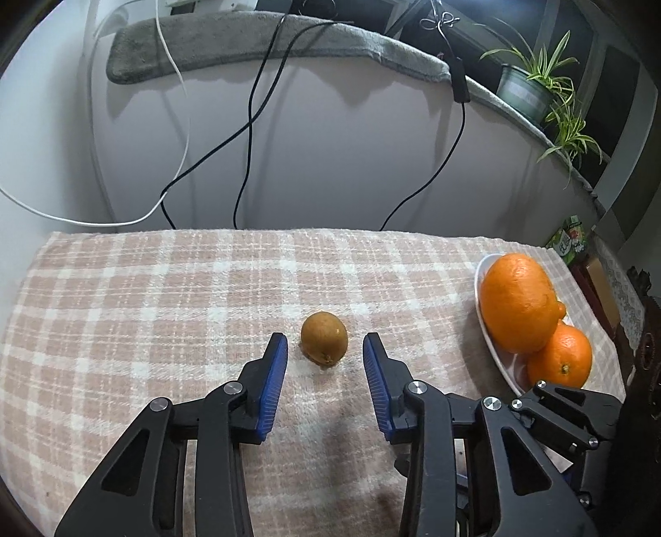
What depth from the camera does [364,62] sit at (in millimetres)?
225

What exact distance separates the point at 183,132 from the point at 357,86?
0.747 feet

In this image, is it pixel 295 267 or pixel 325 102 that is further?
pixel 325 102

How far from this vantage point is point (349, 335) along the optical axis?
16.3 cm

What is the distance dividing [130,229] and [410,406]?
1.458 ft

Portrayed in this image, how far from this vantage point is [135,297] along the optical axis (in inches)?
5.42

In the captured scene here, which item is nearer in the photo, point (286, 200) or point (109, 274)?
point (109, 274)

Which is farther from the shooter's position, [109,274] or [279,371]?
[109,274]

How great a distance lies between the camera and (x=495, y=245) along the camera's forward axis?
0.297m

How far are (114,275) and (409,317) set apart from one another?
0.228m

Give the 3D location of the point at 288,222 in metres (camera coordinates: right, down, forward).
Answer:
(-0.060, -0.086, 0.407)

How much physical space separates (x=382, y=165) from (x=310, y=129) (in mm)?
126

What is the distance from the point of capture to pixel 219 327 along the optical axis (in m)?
0.144

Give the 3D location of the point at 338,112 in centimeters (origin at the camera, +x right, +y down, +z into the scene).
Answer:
(1.7, -20.9, 27.9)

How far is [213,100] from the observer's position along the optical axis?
0.750ft

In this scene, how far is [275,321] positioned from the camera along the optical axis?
0.511 feet

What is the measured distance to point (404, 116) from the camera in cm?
29.3
